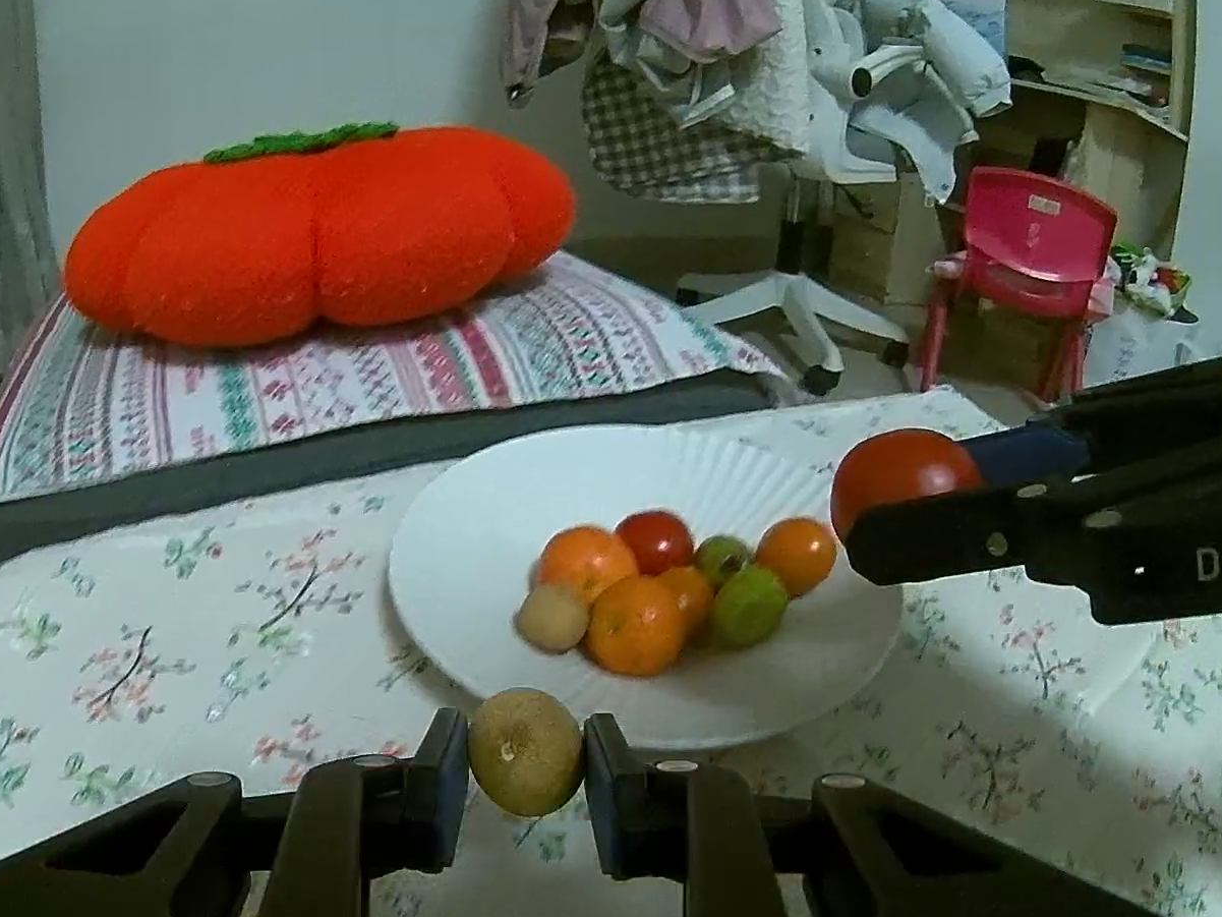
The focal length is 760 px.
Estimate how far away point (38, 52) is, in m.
1.212
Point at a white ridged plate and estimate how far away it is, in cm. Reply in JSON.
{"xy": [506, 511], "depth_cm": 35.2}
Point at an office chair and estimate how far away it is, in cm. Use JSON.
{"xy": [842, 152], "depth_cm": 103.2}
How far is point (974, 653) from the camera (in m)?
0.311
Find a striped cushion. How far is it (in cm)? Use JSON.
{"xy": [343, 389], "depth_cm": 41.7}
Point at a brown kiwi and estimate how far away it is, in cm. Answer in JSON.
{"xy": [526, 763], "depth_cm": 14.3}
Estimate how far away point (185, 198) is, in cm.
39.3
